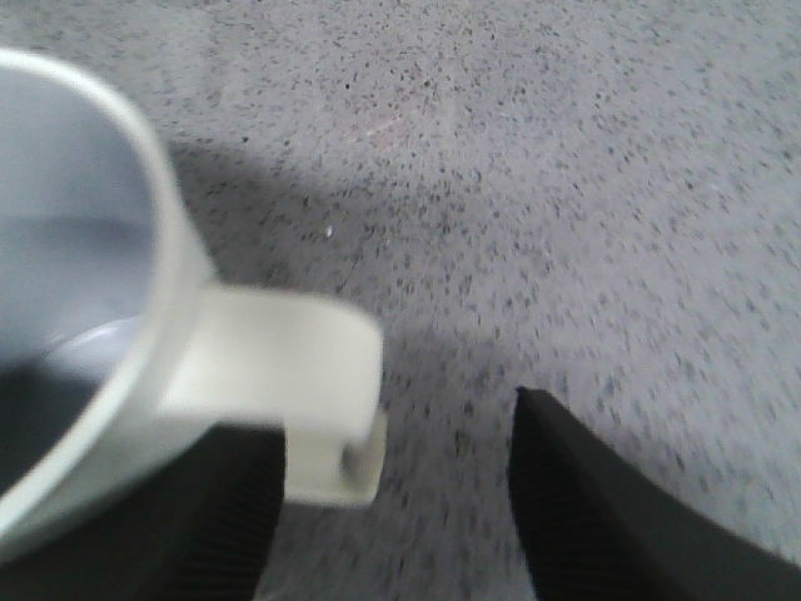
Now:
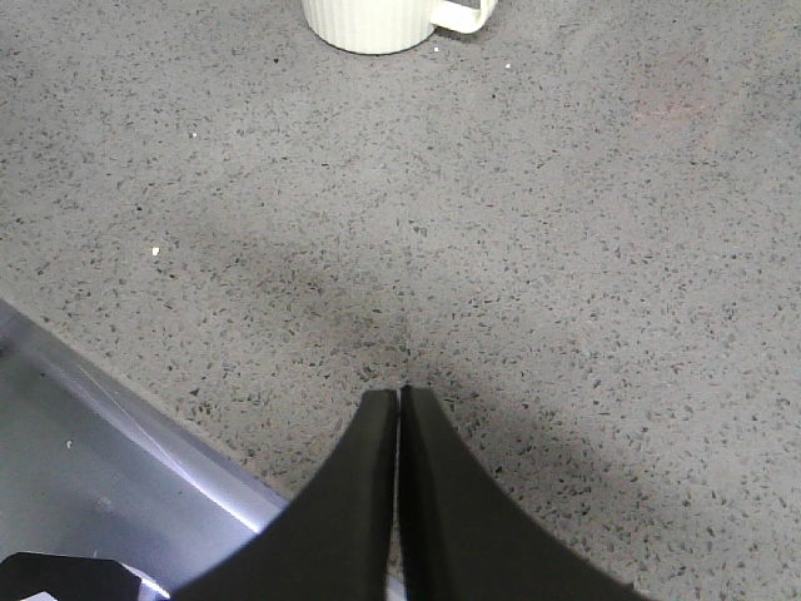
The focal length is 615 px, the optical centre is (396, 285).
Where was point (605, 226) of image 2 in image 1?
out of view
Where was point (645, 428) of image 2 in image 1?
out of view
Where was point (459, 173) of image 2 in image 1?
out of view
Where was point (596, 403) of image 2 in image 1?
out of view
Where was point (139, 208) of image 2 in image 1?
out of view
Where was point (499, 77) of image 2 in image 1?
out of view
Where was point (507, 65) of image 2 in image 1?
out of view
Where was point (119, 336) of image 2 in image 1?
out of view
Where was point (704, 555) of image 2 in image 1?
out of view
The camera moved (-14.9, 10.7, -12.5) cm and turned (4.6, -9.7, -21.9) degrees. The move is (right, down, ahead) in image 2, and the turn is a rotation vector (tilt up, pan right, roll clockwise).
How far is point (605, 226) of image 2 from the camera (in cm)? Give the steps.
Same point in image 1: out of view, so can't triangulate
Depth by eye ≈ 27.0 cm
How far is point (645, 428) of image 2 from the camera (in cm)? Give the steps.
Same point in image 1: out of view, so can't triangulate
Depth by eye ≈ 22.3 cm
